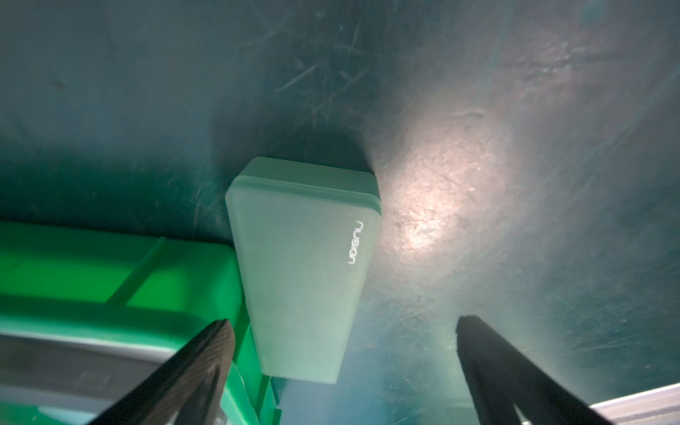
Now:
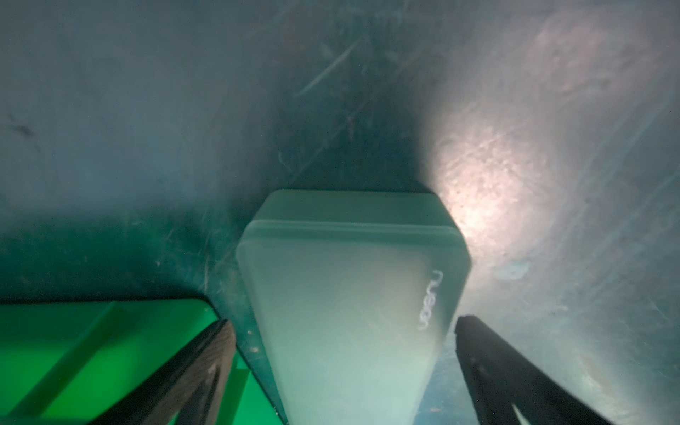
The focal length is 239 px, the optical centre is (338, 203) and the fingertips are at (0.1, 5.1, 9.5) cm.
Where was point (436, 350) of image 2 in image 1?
[361, 280]
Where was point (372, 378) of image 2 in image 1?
[317, 300]
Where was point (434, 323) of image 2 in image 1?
[359, 260]
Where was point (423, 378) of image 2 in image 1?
[353, 303]
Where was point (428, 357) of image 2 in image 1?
[356, 286]
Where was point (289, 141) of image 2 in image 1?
[269, 122]
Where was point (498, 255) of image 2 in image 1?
[415, 223]
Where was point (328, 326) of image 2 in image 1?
[286, 257]
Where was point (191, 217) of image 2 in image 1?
[188, 169]
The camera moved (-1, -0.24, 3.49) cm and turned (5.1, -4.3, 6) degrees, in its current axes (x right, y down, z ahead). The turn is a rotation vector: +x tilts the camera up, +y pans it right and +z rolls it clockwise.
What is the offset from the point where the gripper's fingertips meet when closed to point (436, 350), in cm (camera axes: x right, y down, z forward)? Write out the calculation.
Match in image 1: (361, 280)
Lens distortion: small
Without the rotation = (361, 280) rotated by (-5.1, 4.3, -6) degrees = (390, 301)
Parallax in y = 301 - 350 = -49 px
Pixels from centre = 301 - 203 = 98 px
Depth = (focal length * move down - pixels from centre * move ahead) / parallax = (239 * (-0.24) - 98 * 3.49) / (-49) = (-57.36 - 342.02) / (-49) = -399.38 / (-49) = 8.2 cm
Right of the camera: about 3.3 cm
Down from the camera: about 4.7 cm
Offset = (right, down, depth) - fingertips = (3.3, 4.7, 8.2) - (0.1, 5.1, 9.5) = (3.2, -0.4, -1.3) cm
Between the fingers? maybe
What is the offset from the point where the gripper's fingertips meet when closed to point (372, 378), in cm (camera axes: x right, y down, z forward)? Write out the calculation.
Match in image 1: (317, 300)
Lens distortion: small
Without the rotation = (317, 300) rotated by (-5.1, 4.3, -6) degrees = (346, 326)
Parallax in y = 326 - 378 = -52 px
Pixels from centre = 326 - 203 = 123 px
Depth = (focal length * move down - pixels from centre * move ahead) / parallax = (239 * (-0.24) - 123 * 3.49) / (-52) = (-57.36 - 429.27) / (-52) = -486.63 / (-52) = 9.4 cm
Right of the camera: about 1.3 cm
Down from the camera: about 6.4 cm
Offset = (right, down, depth) - fingertips = (1.3, 6.4, 9.4) - (0.1, 5.1, 9.5) = (1.2, 1.3, -0.1) cm
Between the fingers? maybe
